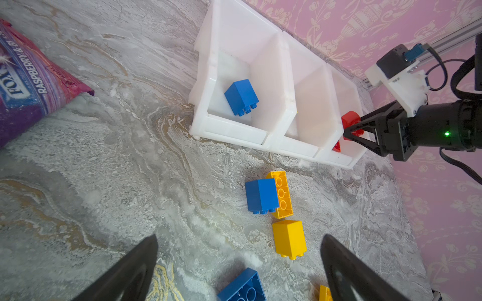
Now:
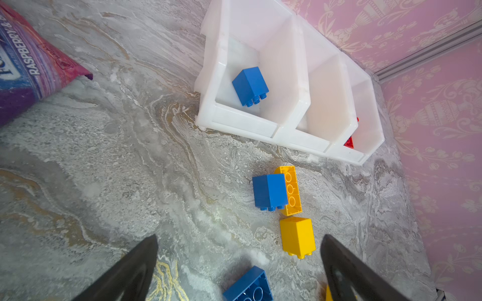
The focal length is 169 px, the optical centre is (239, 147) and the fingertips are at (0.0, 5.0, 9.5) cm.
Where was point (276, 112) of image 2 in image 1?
[265, 120]
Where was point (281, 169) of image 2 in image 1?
[272, 174]
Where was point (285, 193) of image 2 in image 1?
[276, 197]
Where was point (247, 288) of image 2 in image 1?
[240, 289]
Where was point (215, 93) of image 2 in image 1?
[206, 106]
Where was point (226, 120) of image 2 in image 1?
[218, 129]
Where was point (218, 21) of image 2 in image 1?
[209, 41]
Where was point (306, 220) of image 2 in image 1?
[297, 223]
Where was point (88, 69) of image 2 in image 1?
[90, 86]
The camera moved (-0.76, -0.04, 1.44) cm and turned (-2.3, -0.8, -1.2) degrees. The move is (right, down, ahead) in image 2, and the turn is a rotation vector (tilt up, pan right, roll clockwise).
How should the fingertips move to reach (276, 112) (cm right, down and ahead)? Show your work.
In image 1: (265, 120)
Lens distortion: small
Corrected for the turn = (265, 120) rotated by (2.3, 0.8, 1.2) degrees = (268, 114)
Parallax in x = 268 − 276 = -8 px, too small to triangulate
Estimated depth ≈ 24.0 cm
Right of the camera ≈ 5.2 cm
Down from the camera ≈ -4.7 cm
Offset = (right, down, depth) − fingertips = (5.2, -4.7, 24.0) − (0.0, 5.0, 9.5) = (5.2, -9.7, 14.5) cm
Between the fingers? no
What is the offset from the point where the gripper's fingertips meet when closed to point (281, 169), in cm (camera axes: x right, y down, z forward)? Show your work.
In image 1: (272, 174)
Lens distortion: small
Corrected for the turn = (272, 174) rotated by (2.3, 0.8, 1.2) degrees = (274, 168)
Parallax in x = 274 − 281 = -7 px, too small to triangulate
Estimated depth ≈ 25.1 cm
Right of the camera ≈ 6.3 cm
Down from the camera ≈ 3.0 cm
Offset = (right, down, depth) − fingertips = (6.3, 3.0, 25.1) − (0.0, 5.0, 9.5) = (6.3, -2.0, 15.6) cm
Between the fingers? no
